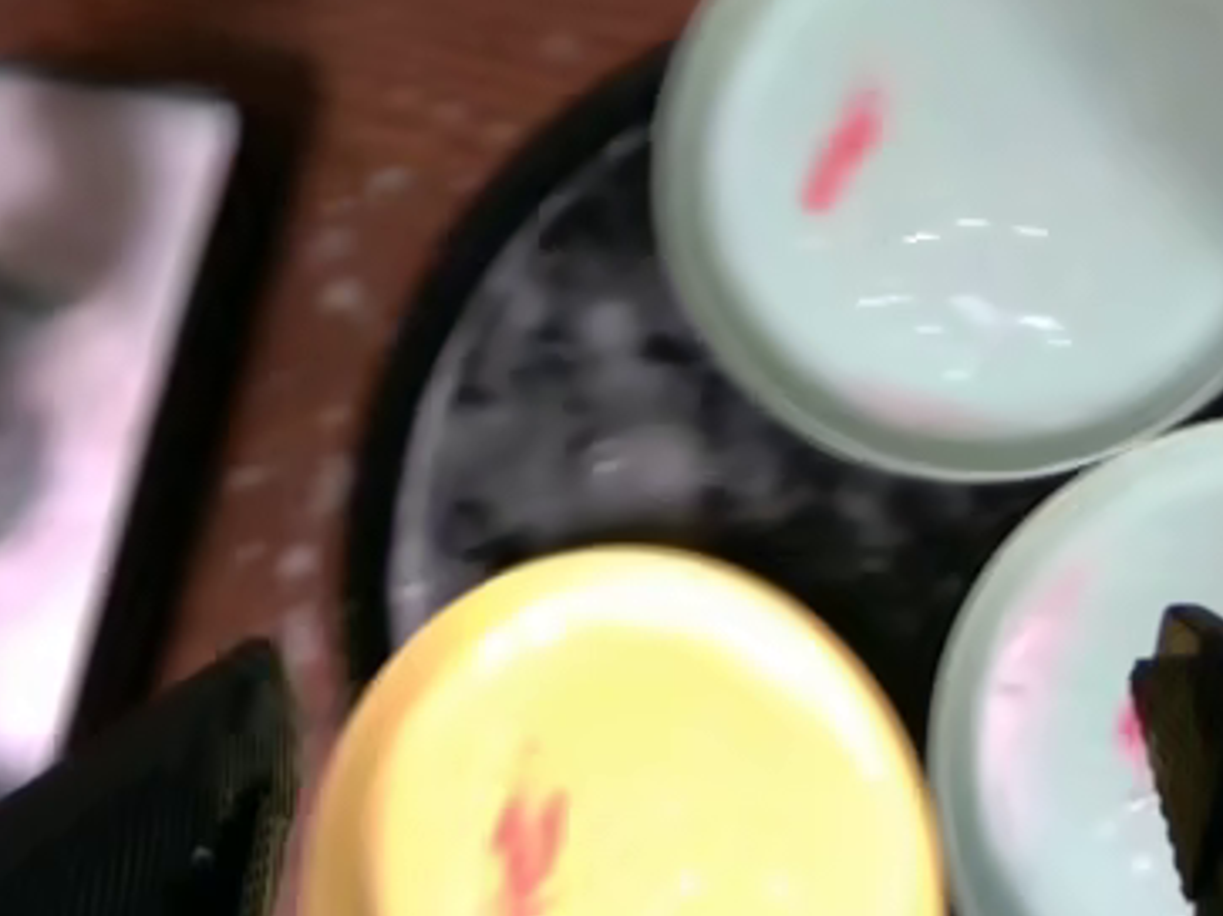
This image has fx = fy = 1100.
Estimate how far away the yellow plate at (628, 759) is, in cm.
33.3
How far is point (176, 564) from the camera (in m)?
0.411
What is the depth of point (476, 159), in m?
0.406
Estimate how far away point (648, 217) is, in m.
0.375
